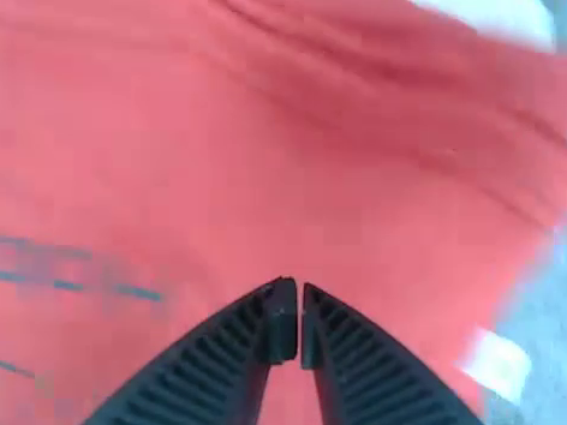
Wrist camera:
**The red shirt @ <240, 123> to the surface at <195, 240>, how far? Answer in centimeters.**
About 4.4 cm.

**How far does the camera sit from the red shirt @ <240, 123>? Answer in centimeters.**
17.9 cm, roughly.

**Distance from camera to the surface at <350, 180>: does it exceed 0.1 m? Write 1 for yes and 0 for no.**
1

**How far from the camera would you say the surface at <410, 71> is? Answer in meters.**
It's 0.172 m away.

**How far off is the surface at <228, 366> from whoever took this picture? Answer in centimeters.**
10.3 cm.

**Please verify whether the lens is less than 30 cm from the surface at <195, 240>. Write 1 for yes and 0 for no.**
1

